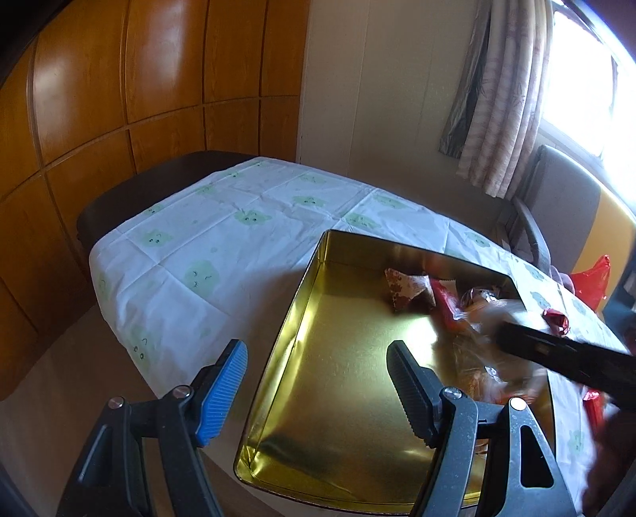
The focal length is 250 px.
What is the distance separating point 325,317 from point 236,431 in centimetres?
15.1

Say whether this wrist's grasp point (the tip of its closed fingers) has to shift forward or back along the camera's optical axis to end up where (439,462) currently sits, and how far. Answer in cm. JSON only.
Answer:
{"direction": "back", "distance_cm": 8.7}

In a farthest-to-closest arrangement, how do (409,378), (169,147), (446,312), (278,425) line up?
(169,147), (446,312), (278,425), (409,378)

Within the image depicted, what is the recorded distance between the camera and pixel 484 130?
2.382ft

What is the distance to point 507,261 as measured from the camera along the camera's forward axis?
38.8cm

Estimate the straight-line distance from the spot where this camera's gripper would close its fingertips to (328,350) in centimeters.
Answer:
11.1

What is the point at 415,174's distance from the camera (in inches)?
49.62

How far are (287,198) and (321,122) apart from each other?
1.283 m

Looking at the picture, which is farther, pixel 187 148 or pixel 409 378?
pixel 187 148

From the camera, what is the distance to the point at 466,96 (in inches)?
30.56

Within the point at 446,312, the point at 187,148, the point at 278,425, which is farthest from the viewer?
the point at 187,148

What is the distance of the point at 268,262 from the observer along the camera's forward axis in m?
0.323

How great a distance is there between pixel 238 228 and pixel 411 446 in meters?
0.375

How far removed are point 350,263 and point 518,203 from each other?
3.414 ft

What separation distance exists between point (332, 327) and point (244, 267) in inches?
5.53

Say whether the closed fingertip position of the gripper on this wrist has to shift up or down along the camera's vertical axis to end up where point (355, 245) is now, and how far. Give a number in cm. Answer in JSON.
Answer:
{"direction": "up", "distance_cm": 7.5}

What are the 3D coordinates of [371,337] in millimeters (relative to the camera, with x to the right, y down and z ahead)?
(59, 64, 250)

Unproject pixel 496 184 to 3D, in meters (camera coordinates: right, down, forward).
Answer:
(0.785, -0.403, 0.784)

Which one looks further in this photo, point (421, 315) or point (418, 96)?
point (418, 96)

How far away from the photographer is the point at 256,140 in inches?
49.84

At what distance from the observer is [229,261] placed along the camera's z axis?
1.042ft

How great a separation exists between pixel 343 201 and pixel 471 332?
344 millimetres

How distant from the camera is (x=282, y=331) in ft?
0.624

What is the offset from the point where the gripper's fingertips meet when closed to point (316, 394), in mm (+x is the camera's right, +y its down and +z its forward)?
(1, 70, 70)

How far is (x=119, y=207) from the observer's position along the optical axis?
0.427 m

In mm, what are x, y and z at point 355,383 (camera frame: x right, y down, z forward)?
(38, 100, 211)
